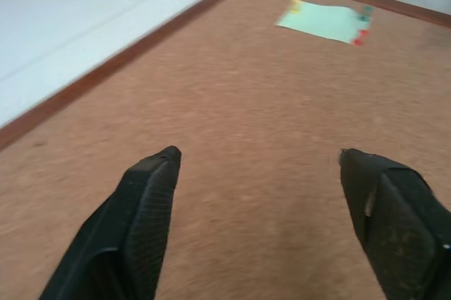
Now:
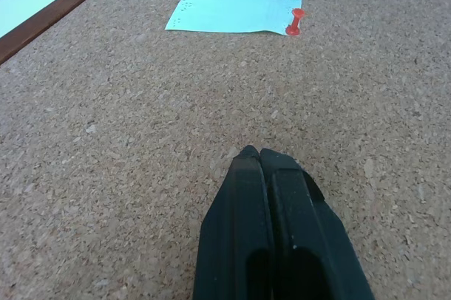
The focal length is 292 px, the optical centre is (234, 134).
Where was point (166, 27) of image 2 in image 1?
[277, 24]
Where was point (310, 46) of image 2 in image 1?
[365, 53]
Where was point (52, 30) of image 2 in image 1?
[207, 14]
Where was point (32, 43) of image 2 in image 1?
[196, 20]
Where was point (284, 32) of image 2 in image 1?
[351, 42]
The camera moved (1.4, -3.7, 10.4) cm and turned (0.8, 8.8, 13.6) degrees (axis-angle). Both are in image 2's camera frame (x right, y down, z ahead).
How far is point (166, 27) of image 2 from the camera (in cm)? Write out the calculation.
Match in image 1: (277, 24)
Lens distortion: small
Without the rotation = (277, 24) rotated by (-0.8, -8.8, -13.6) degrees = (206, 27)
Shift in x = 206 − 166 = 40 px
Pixels from centre = 206 − 234 = -28 px
Depth = (focal length × move right − pixels from centre × move ahead) ÷ shift = (292 × 1.4 − (-28) × 10.4) ÷ 40 = (408.8 − (-291.2)) ÷ 40 = 700 ÷ 40 = 17.5 cm
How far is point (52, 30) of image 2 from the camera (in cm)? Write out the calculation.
Match in image 1: (207, 14)
Lens distortion: small
Without the rotation = (207, 14) rotated by (-0.8, -8.8, -13.6) degrees = (133, 30)
Shift in x = 133 − 52 = 81 px
Pixels from centre = 133 − 234 = -101 px
Depth = (focal length × move right − pixels from centre × move ahead) ÷ shift = (292 × 1.4 − (-101) × 10.4) ÷ 81 = (408.8 − (-1050.4)) ÷ 81 = 1459.2 ÷ 81 = 18.0 cm
